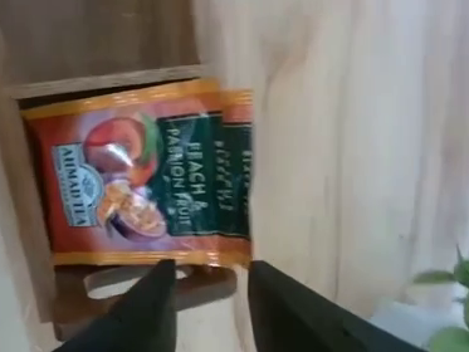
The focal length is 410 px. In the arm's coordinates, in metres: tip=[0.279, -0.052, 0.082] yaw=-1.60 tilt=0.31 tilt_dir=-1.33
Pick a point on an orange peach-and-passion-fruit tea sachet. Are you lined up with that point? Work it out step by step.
Orange peach-and-passion-fruit tea sachet: pixel (142, 150)
Where the gripper would land: (171, 228)
Error right in the image ≈ -0.009 m
Error up in the image ≈ 0.027 m
Image right, in the arm's axes = (cos(yaw), sin(yaw)) = (cos(-1.60), sin(-1.60)) = (-0.029, -1.000)
Image up, in the arm's axes = (-sin(yaw), cos(yaw)) = (1.000, -0.029)
Move = error right × image right + error up × image up = -0.009 × (-0.029, -1.000) + 0.027 × (1.000, -0.029) = (0.027, 0.008) m
Goal = tip + move = (0.279, -0.052) + (0.027, 0.008) = (0.306, -0.044) m
Length of the move = √(0.027² + 0.008²) = 0.028 m
Lined up (within 0.02 m)? 0.028 ≥ 0.02, so no
